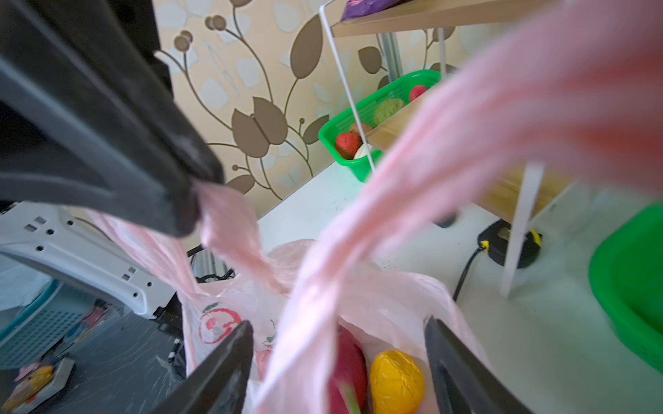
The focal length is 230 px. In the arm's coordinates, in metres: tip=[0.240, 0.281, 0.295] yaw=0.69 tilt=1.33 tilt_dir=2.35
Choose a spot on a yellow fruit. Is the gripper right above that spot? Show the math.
Yellow fruit: pixel (397, 377)
Going straight down, the gripper lands at: (337, 333)
Error right in the picture ≈ -0.011 m (measured in the arm's xy plane; from this camera angle, the point appears right of the landing spot)
Error up in the picture ≈ 0.037 m (measured in the arm's xy plane; from this camera angle, the point appears below the landing spot)
Picture right, in the arm's axes = (cos(yaw), sin(yaw)) = (cos(0.69), sin(0.69)) = (0.771, 0.637)
Picture up, in the arm's axes = (-sin(yaw), cos(yaw)) = (-0.637, 0.771)
Move = error right * picture right + error up * picture up = -0.011 * (0.771, 0.637) + 0.037 * (-0.637, 0.771) = (-0.032, 0.022) m
Target = tip + move = (0.240, 0.281) + (-0.032, 0.022) = (0.208, 0.303) m
Distance to move = sqrt((-0.032)^2 + 0.022^2) = 0.039 m
Lined up (within 0.02 m)? 0.039 >= 0.02, so no
